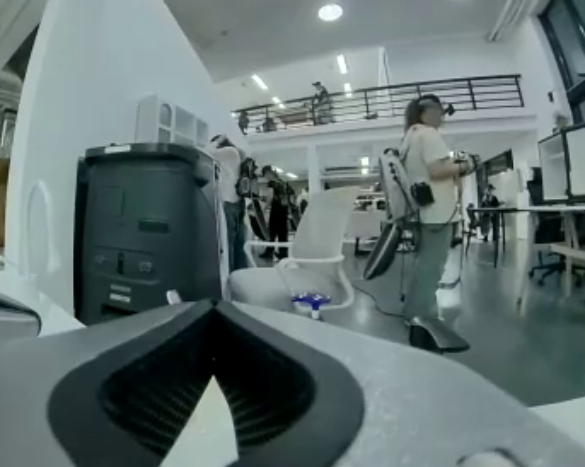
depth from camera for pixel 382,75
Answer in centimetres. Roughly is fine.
Approx. 566 cm.

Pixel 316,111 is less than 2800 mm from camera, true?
No.

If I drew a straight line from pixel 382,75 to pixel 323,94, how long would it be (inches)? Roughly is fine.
Approx. 61 in.

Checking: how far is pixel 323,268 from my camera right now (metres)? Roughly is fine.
Approx. 1.19 m.

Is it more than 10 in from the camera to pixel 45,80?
Yes.

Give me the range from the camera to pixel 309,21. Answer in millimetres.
Approx. 4800 mm.

